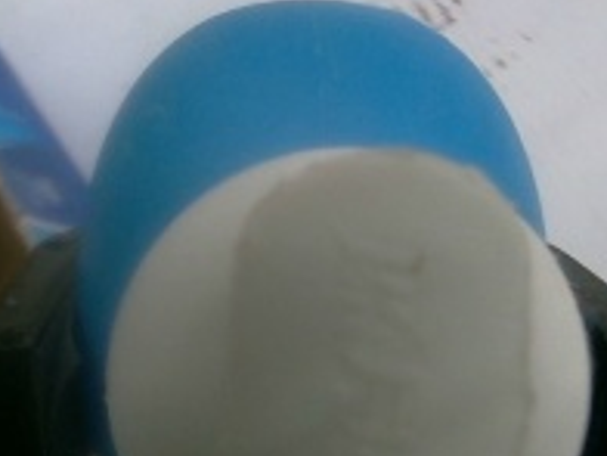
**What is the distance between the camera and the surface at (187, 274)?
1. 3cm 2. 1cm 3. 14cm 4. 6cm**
4. 6cm

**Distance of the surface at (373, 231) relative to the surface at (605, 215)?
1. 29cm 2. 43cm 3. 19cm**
2. 43cm

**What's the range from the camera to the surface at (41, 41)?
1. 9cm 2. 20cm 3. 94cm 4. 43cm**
4. 43cm

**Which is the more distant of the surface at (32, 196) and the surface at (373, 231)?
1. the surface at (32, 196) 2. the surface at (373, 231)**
1. the surface at (32, 196)

